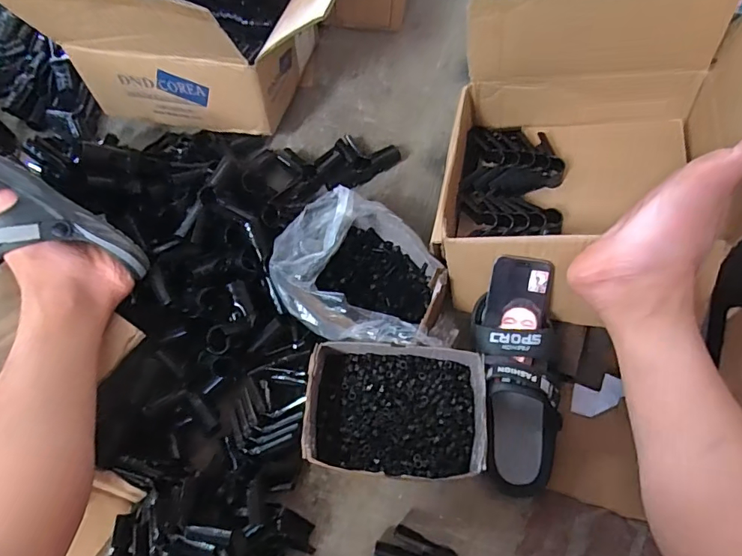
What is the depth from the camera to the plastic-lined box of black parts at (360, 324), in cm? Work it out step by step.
Edges: (268, 266), (443, 266)
True span across the line of sight ≈ 23.7 cm
Span in the image = 443 − 268 = 175 px
Focal length ≈ 480 px
Distance from the camera = focal length × true span / span in the image = 480 × 23.7 / 175 = 65.0 cm
